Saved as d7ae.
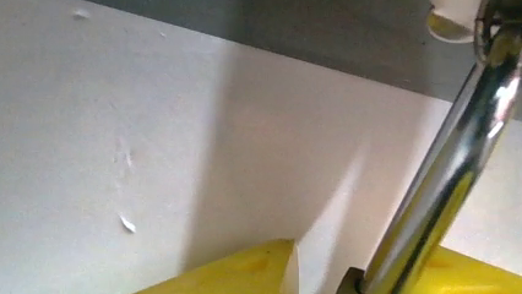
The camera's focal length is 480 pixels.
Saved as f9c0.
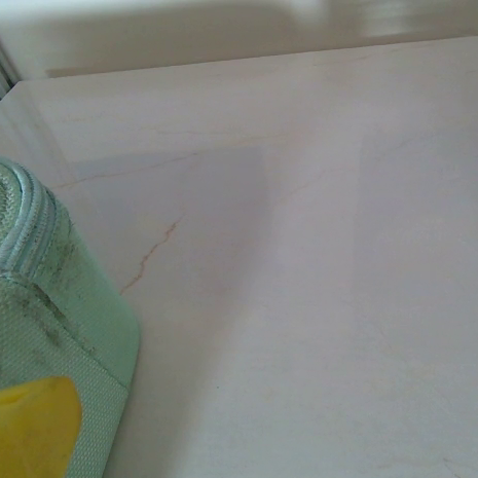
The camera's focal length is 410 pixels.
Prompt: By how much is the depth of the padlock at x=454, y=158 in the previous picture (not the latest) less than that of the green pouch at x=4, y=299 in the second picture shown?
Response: 5.2 cm.

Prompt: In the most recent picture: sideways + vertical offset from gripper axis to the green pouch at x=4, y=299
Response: Left by 7.5 cm / up by 1.1 cm.

